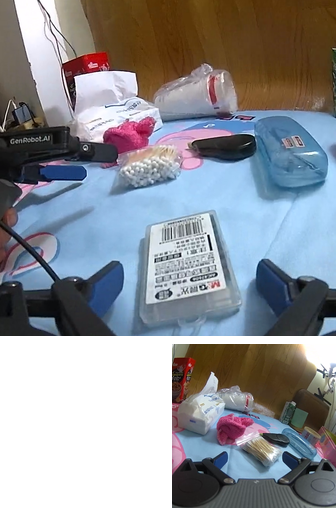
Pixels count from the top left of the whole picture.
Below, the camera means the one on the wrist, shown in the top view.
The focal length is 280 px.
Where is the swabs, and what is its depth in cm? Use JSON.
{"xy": [151, 168], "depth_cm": 29.0}
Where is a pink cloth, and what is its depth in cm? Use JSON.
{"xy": [130, 135], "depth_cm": 35.8}
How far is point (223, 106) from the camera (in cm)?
48.7
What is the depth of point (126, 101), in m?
0.485
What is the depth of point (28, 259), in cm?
22.0
